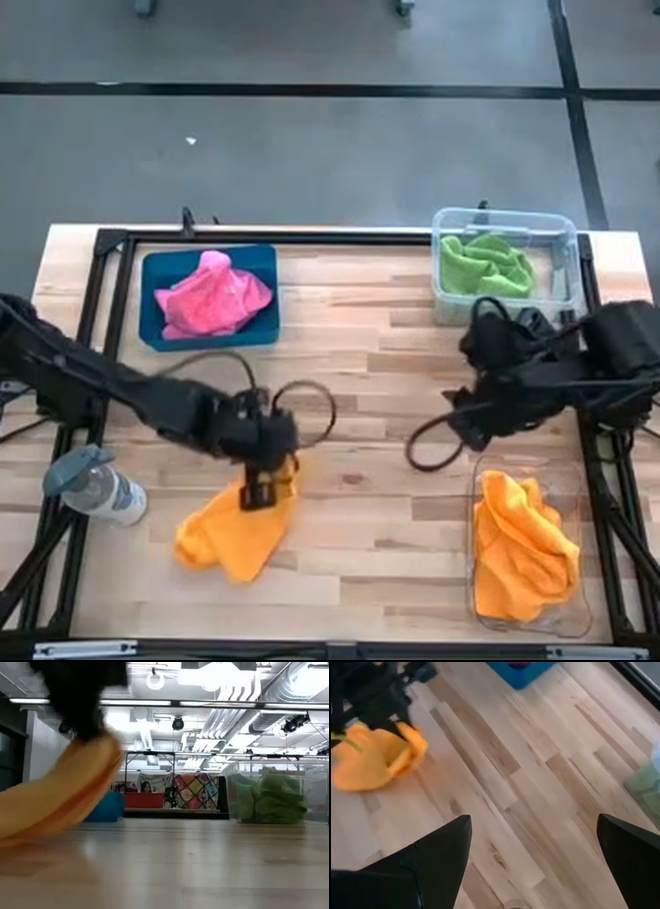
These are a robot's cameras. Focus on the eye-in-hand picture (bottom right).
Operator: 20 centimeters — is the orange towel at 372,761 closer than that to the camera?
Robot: Nope.
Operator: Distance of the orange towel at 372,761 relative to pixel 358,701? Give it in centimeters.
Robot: Around 18.9 centimeters.
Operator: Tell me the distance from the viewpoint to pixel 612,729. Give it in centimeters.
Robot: Around 45.3 centimeters.
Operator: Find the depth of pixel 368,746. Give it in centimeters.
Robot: Close to 44.4 centimeters.
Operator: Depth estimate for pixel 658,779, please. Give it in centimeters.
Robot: 30.3 centimeters, roughly.
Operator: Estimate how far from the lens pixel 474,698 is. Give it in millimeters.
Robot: Maybe 509 millimeters.
